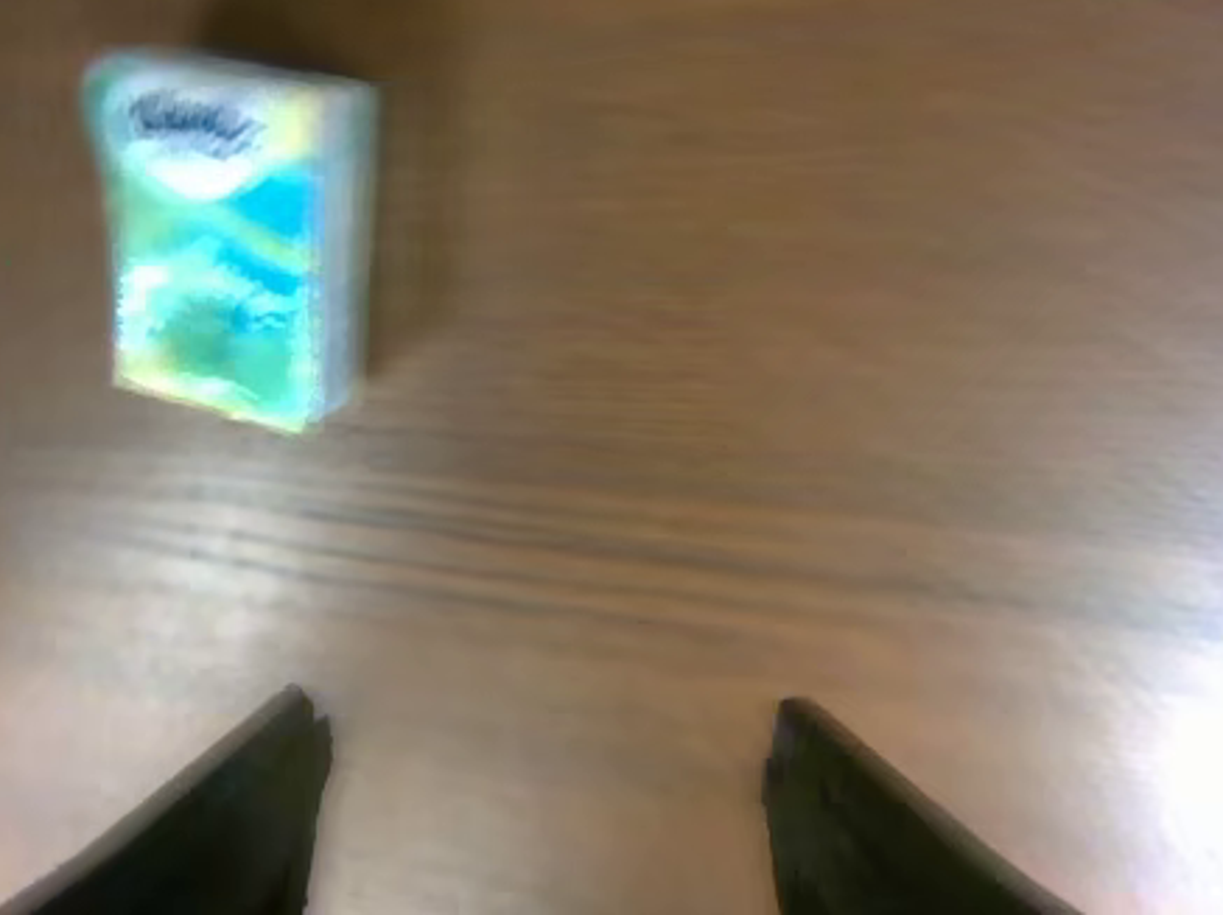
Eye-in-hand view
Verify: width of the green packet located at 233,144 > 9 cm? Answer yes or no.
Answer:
no
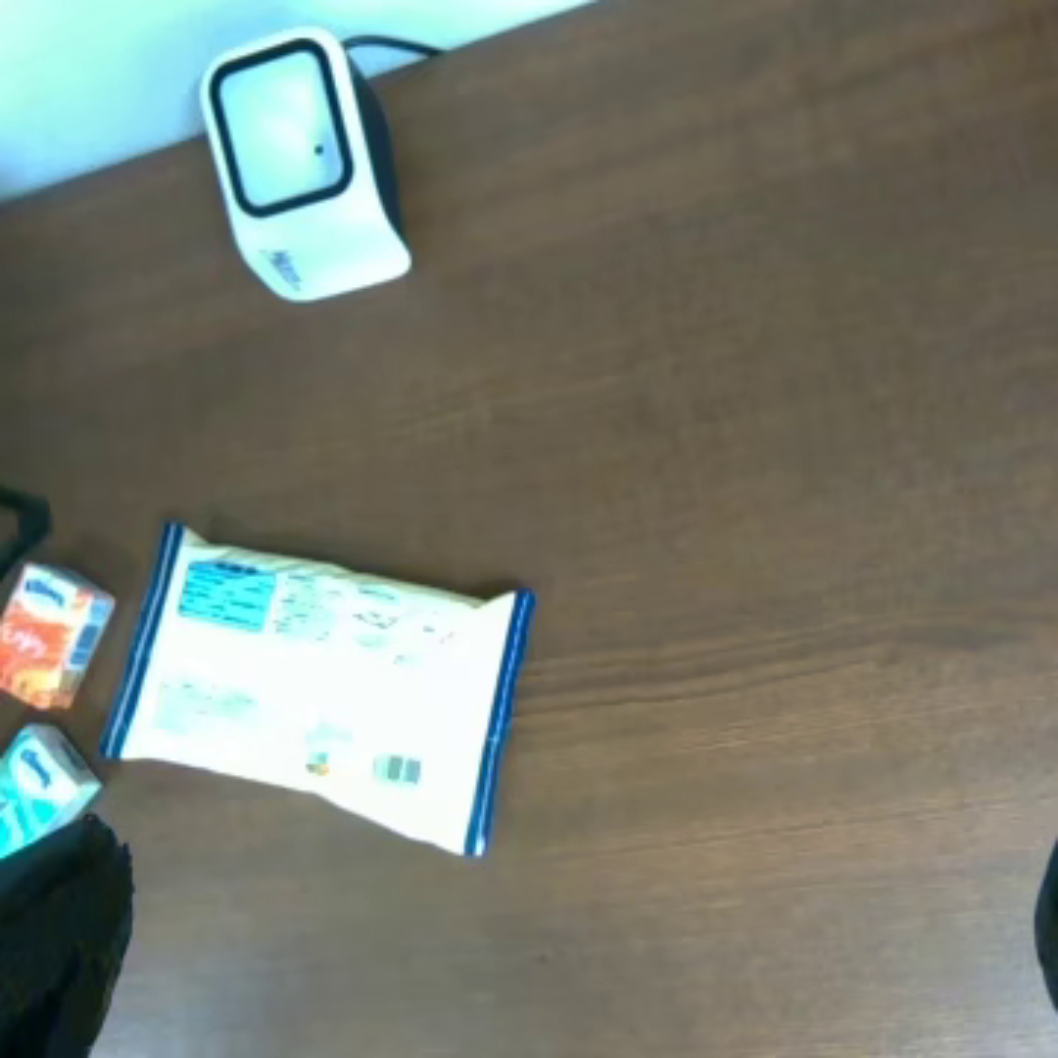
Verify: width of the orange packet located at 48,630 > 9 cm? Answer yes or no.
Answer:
no
